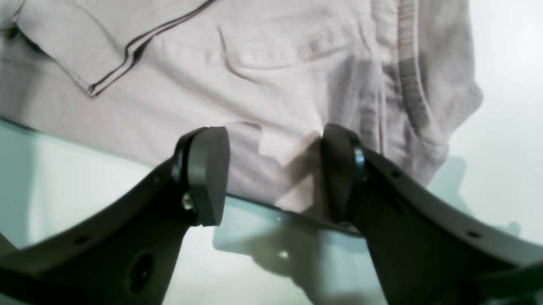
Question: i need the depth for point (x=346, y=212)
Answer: 9.1 centimeters.

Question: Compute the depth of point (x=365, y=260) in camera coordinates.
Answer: 14.8 centimeters.

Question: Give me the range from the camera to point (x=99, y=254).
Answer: 5.3 centimeters.

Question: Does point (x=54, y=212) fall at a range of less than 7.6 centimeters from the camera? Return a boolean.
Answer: False

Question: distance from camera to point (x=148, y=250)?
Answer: 6.9 centimeters.

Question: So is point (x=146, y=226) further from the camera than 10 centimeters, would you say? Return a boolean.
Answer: False

